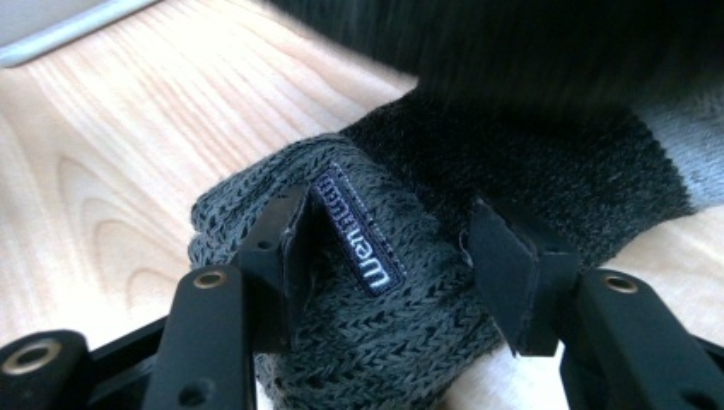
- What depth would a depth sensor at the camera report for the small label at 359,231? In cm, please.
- 9.7 centimetres
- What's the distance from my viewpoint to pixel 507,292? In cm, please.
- 7.6 centimetres
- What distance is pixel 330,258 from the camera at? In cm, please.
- 9.8 centimetres
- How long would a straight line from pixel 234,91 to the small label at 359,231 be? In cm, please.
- 11.8 centimetres
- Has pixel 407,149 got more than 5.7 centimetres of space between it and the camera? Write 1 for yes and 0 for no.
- 1
